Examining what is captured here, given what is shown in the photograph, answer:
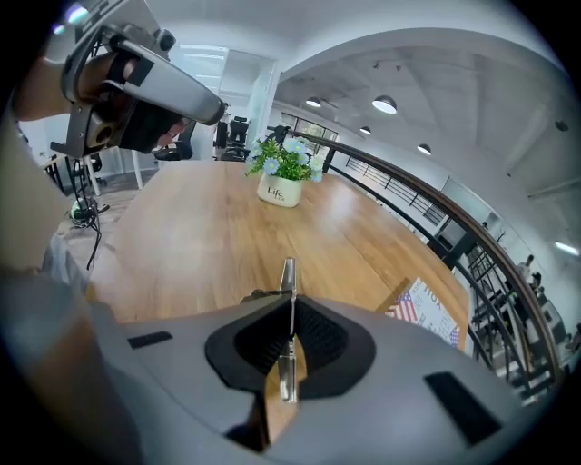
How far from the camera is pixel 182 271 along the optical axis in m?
0.163

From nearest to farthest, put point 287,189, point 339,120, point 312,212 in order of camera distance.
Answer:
point 287,189, point 312,212, point 339,120

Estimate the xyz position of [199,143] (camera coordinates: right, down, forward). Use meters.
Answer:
(-1.693, -1.539, 1.950)

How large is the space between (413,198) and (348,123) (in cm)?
413.5

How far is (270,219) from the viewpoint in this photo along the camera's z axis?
31.5cm

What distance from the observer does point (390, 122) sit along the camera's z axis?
3737 millimetres

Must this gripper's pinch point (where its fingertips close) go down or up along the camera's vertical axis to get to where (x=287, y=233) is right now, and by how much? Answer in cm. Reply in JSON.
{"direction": "up", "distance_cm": 4.1}

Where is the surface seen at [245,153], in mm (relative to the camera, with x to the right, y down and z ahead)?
(-599, -949, 1551)

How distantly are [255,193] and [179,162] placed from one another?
1.381 feet

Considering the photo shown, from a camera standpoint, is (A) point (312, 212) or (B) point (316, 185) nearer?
(A) point (312, 212)

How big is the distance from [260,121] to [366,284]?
3.307 meters

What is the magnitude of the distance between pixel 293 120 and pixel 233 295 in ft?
21.745

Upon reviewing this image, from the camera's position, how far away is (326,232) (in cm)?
33.6

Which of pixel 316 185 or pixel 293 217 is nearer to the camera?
pixel 293 217

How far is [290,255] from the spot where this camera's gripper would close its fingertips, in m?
0.142

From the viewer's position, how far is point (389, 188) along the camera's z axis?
17.003 feet

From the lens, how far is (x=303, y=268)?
0.764 ft

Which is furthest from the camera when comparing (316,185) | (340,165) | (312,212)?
(340,165)

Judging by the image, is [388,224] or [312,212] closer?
[312,212]

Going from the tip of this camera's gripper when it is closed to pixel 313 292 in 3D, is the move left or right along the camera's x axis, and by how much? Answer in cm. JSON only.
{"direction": "right", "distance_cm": 3.9}

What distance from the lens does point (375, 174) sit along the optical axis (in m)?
5.523

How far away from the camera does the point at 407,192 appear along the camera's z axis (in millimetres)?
4533

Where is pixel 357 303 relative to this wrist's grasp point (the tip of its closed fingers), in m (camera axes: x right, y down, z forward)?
(0.115, 0.074, 0.094)

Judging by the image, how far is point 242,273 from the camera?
19.4 cm

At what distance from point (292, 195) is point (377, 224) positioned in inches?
13.22

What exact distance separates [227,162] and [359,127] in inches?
258.71

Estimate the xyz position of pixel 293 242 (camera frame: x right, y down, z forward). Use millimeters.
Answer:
(1, 30, 275)
